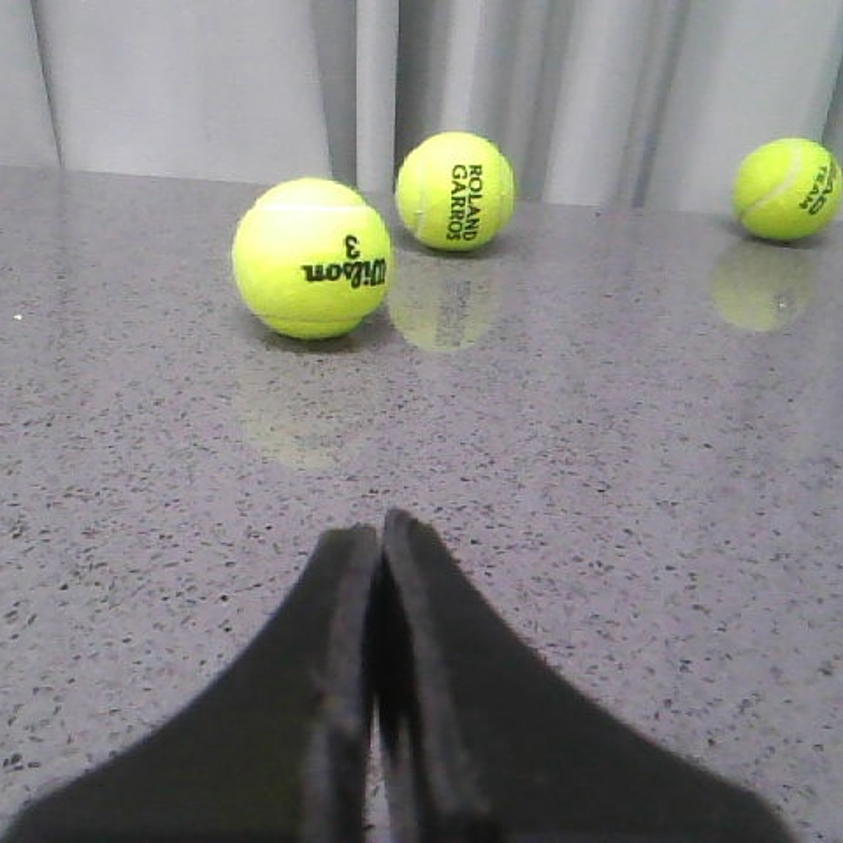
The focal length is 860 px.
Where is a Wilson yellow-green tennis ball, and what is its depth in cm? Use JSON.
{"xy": [311, 246], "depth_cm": 34.2}
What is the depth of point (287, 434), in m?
0.304
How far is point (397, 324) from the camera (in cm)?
40.5
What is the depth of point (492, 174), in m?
0.479
